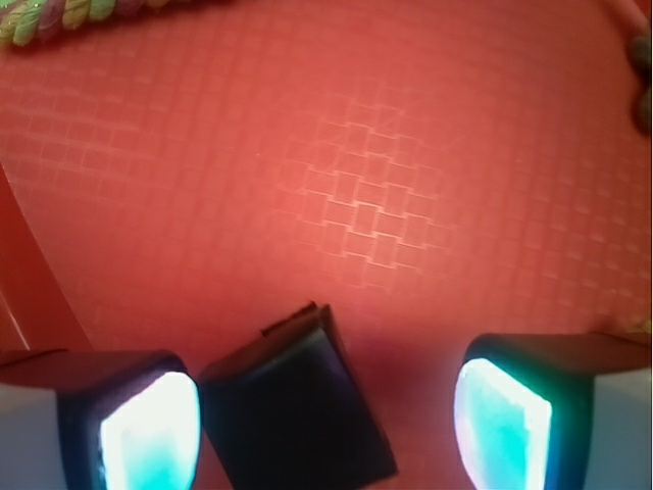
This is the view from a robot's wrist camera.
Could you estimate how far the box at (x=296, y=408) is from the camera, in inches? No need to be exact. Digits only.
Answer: 3
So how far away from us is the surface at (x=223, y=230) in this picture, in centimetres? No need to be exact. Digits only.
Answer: 11
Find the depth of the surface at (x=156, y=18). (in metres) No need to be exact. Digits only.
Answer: 0.10
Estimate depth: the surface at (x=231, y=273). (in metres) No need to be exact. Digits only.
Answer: 0.11
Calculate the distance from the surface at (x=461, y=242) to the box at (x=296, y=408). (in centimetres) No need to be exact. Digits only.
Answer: 8
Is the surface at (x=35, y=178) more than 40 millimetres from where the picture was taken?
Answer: Yes
